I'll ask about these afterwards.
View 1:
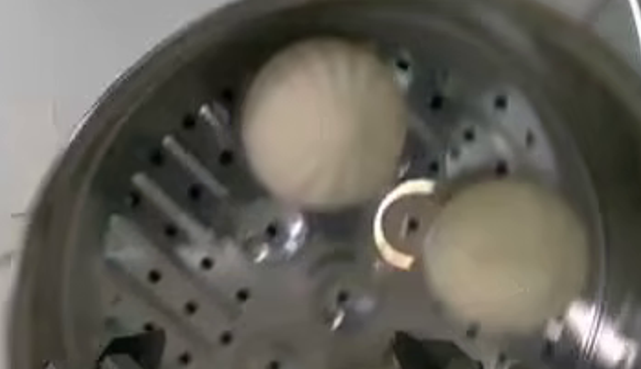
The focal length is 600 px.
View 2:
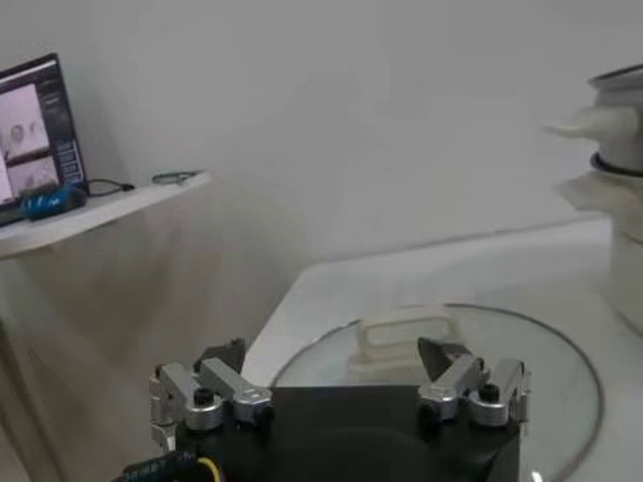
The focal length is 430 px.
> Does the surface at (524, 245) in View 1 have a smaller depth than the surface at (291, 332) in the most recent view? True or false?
true
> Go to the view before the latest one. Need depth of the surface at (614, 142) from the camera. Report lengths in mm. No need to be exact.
285
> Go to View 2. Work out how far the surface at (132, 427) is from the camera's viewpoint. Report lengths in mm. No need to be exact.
1047
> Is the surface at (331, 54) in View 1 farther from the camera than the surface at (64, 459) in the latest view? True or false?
false
